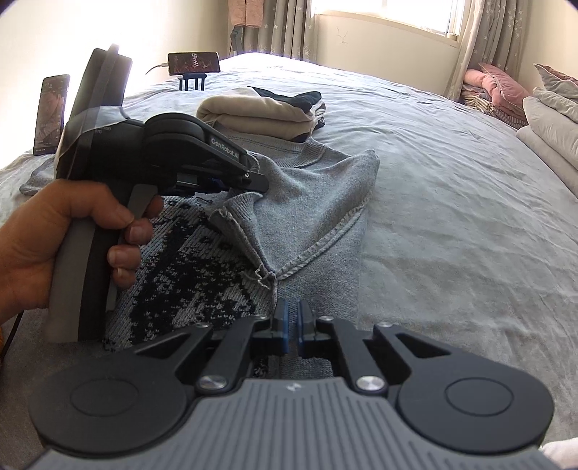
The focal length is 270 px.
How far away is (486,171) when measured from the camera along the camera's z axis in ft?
1.386

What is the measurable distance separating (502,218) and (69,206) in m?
0.469

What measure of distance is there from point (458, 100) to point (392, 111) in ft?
5.964

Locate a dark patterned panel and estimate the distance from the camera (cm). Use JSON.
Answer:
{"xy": [188, 274], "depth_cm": 18.4}

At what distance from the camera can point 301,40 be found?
1.831 metres

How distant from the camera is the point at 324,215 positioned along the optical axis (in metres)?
0.208

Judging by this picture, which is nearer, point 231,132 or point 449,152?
point 231,132

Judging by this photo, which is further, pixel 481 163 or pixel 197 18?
pixel 197 18

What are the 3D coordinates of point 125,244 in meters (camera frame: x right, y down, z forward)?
(-0.106, 0.003, 0.148)

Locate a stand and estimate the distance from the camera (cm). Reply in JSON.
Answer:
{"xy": [192, 76], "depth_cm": 62.4}

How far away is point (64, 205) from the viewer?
0.353 ft

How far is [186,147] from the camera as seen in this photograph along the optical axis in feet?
0.474

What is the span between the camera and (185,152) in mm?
149

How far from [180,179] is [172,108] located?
430mm

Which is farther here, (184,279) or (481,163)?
(481,163)

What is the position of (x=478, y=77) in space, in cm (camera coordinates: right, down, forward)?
(144.8, -125.2, 140.5)

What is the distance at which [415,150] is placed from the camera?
420mm

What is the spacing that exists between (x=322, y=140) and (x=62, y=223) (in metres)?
0.368

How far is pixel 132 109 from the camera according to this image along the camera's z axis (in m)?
0.479
